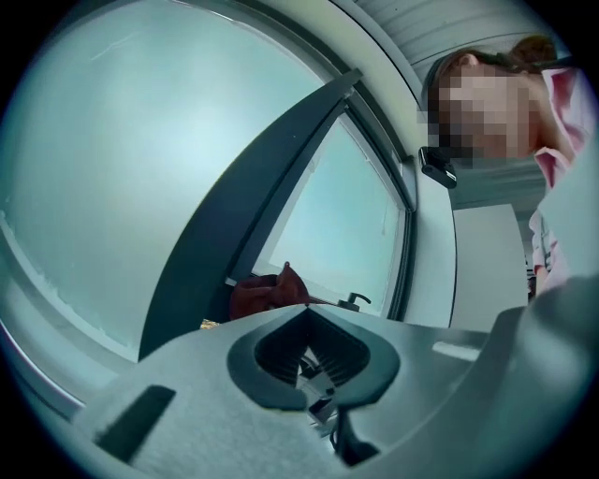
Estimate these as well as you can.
**Question:** How much distance separates the camera from the cloth at (262, 296)?
**Answer:** Roughly 190 mm from the viewpoint.

**Question:** Distance, the cloth at (262, 296) to the frame bar at (226, 225)?
**Answer:** 113 mm

**Question:** Please estimate how far point (181, 291) lies from point (204, 264).
**Answer:** Around 49 mm, point to point.

**Question:** What is the distance between the camera and point (356, 345)?
**Answer:** It's about 60 mm away.

**Question:** Judging from the image, how far is point (195, 305) from point (266, 180)?
**Answer:** I get 219 mm.

